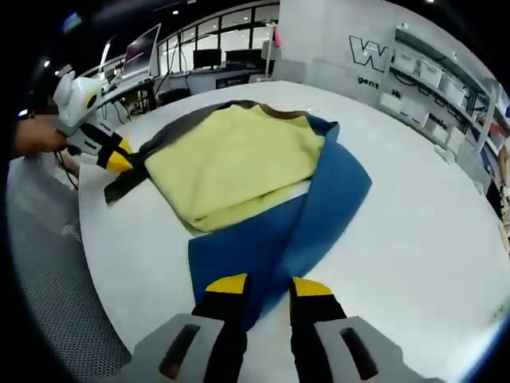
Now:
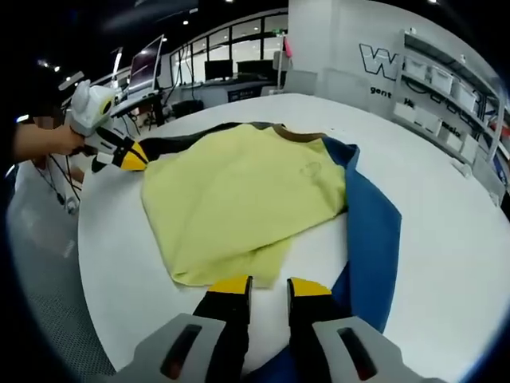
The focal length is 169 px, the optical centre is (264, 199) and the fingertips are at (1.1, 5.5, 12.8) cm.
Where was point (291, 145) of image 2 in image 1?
[278, 122]
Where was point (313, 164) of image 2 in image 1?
[298, 136]
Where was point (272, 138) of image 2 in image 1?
[260, 116]
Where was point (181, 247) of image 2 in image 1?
[195, 199]
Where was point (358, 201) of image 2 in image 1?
[331, 161]
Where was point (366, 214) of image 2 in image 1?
[336, 171]
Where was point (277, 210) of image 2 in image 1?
[271, 167]
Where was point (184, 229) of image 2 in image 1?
[196, 185]
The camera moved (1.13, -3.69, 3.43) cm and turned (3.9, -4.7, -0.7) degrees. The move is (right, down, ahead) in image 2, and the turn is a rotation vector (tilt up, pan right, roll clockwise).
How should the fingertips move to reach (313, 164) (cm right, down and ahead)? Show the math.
Same point in image 1: (298, 136)
Lens distortion: too large to triangulate
Depth by eye ≈ 24.6 cm
Right of the camera ≈ 7.4 cm
Down from the camera ≈ -5.3 cm
From the fingertips = (right, down, depth) − fingertips = (7.4, -5.3, 24.6) − (1.1, 5.5, 12.8) = (6.3, -10.8, 11.8) cm
Between the fingers? no
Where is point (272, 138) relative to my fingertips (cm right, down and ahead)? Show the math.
Same point in image 1: (260, 116)
Lens distortion: small
With the camera's turn undone = (260, 116) rotated by (-3.9, 4.7, 0.7) degrees = (275, 130)
Disparity in y = 130 − 138 = -8 px, too small to triangulate
Depth by eye ≈ 31.6 cm
Right of the camera ≈ 1.5 cm
Down from the camera ≈ -12.0 cm
From the fingertips = (right, down, depth) − fingertips = (1.5, -12.0, 31.6) − (1.1, 5.5, 12.8) = (0.4, -17.5, 18.8) cm
Between the fingers? no
